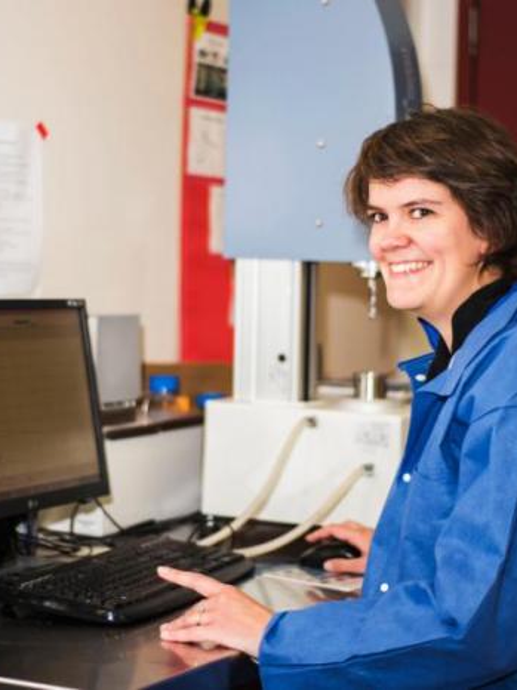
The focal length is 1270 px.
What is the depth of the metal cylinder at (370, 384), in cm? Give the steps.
Edges: (353, 386), (387, 386)
True size ≈ 6.3 cm
Size in pixels = 387 − 353 = 34 px
Distance = focal length × true size / size in pixels = 1270 × 6.3 / 34 = 235.3 cm
